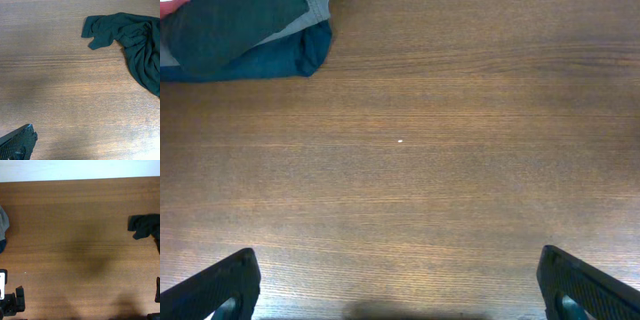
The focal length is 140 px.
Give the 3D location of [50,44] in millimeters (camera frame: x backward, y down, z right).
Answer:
(-472, -113, -91)

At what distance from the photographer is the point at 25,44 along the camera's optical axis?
486 millimetres

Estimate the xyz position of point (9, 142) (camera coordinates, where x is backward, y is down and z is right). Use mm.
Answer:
(-76, 31, -34)

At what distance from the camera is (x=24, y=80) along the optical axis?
1.428ft

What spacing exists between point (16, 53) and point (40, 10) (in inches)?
7.29

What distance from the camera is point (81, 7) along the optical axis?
1.703 ft

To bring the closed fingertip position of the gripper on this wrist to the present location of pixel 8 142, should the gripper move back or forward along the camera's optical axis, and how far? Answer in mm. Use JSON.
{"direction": "back", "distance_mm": 18}

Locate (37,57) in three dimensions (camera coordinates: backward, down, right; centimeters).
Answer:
(-45.9, -6.6, -12.6)

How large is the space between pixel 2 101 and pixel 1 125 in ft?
0.208

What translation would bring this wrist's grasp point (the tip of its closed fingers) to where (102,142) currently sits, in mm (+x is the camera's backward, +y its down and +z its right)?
(-249, 115, 39)

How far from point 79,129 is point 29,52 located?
0.280 meters

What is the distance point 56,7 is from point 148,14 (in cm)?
32.8

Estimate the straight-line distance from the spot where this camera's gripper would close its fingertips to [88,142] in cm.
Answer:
27.9

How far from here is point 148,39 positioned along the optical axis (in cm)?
39.0

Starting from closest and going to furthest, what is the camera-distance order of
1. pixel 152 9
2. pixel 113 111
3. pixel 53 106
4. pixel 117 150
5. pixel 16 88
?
pixel 117 150, pixel 113 111, pixel 53 106, pixel 16 88, pixel 152 9

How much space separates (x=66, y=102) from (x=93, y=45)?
18.9cm

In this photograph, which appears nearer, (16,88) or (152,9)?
(16,88)

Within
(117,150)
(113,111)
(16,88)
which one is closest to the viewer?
(117,150)

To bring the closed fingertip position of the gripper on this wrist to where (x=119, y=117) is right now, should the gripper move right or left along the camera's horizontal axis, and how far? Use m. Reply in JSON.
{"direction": "right", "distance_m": 0.086}

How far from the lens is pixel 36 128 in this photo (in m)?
0.378

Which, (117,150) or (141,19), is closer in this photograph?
(117,150)

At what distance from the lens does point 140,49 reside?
400 mm

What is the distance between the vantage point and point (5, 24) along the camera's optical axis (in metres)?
0.528

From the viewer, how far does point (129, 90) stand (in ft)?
1.249

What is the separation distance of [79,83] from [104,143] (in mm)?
167

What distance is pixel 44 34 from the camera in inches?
19.31

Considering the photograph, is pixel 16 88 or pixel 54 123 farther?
pixel 16 88
